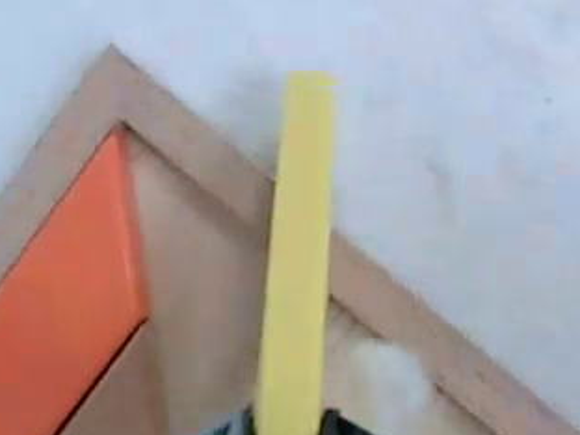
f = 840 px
Could you work out the distance between the square wooden tray located at [458, 359] and pixel [121, 380]?
A) 3.8 in
B) 2.6 in
=> B)
Measure the straight-line distance from pixel [2, 233] to pixel [220, 276].
A) 1.7 in
B) 0.9 in
=> A)
If you measured straight from pixel [145, 65] to pixel [188, 357] with a ruler, what would you get?
A) 2.3 in
B) 1.0 in
C) 0.7 in
D) 1.5 in
=> A)
Straight-line distance, pixel [10, 79] to pixel [84, 23]?
=> 0.7 in.
Camera distance of the square wooden tray located at [458, 359]?
A) 12.1 in
B) 23.3 in
C) 6.3 in
D) 44.7 in
=> C)
What depth does the camera see pixel [145, 65] at?
A) 3.4 in
B) 6.6 in
=> B)
For this image, determine the depth of pixel [121, 380].
A) 13.8 in
B) 1.4 in
C) 6.5 in
D) 3.1 in
=> C)
